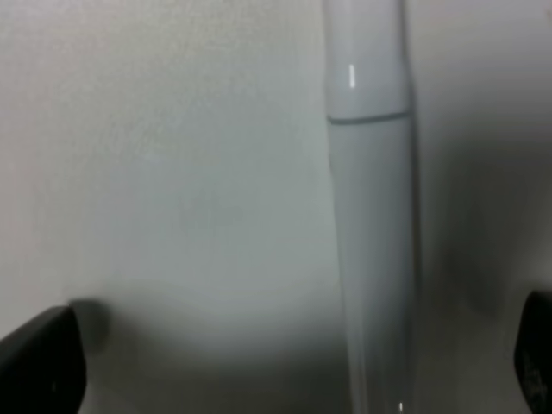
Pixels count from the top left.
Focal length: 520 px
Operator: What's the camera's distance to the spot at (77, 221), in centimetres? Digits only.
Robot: 12
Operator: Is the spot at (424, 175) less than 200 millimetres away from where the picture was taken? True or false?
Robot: True
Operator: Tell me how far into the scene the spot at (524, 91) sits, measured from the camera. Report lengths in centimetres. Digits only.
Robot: 12
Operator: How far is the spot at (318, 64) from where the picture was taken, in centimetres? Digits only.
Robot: 11
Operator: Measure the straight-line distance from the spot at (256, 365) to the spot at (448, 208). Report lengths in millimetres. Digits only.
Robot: 60
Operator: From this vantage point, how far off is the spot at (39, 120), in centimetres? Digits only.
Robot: 12
